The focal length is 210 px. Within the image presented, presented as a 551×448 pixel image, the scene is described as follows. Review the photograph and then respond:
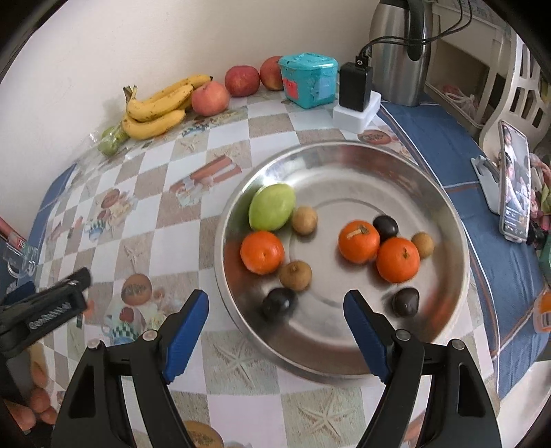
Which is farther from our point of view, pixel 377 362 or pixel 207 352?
pixel 207 352

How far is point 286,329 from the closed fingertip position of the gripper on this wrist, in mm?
49

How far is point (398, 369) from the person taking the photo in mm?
53

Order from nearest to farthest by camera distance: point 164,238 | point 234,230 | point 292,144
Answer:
1. point 234,230
2. point 164,238
3. point 292,144

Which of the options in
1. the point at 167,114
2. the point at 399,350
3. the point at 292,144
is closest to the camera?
the point at 399,350

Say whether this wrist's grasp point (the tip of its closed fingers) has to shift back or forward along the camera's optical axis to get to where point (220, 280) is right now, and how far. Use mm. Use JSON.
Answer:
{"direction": "forward", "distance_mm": 29}

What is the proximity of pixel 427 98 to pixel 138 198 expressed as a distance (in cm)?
61.8

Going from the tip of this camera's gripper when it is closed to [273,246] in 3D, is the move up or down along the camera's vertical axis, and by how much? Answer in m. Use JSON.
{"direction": "up", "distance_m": 0.029}

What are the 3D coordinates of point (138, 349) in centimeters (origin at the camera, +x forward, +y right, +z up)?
(6.0, -5.2, -4.3)

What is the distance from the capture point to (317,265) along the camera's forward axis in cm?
18.6

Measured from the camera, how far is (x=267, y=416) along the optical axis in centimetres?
12.8

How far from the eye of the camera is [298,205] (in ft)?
0.71

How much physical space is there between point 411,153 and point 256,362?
1.025 feet

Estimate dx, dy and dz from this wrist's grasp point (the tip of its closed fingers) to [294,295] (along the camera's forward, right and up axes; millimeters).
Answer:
(31, 15, -9)

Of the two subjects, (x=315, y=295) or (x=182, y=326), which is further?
(x=315, y=295)

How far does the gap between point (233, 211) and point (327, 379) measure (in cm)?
15.7

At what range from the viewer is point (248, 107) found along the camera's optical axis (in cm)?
33.3

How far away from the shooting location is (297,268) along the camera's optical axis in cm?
16.3

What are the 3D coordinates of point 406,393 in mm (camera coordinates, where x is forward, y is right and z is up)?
(42, 41, -48)

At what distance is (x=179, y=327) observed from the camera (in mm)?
77

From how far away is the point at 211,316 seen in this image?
178 mm

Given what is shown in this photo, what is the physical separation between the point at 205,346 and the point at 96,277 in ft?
0.67

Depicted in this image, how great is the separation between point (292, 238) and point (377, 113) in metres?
0.28

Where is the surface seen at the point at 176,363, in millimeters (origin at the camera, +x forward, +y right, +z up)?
(65, -38, -49)

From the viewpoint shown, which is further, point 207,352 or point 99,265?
point 99,265

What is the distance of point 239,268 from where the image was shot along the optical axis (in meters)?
0.18

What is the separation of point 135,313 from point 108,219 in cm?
17.8
